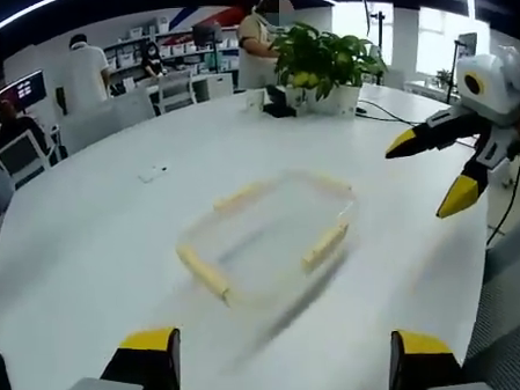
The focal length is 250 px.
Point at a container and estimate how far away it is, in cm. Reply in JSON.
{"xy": [271, 240], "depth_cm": 30.5}
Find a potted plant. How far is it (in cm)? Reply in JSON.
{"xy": [328, 65], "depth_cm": 65.4}
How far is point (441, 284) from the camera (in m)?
0.241
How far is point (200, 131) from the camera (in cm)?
66.5
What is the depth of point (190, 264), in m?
0.186
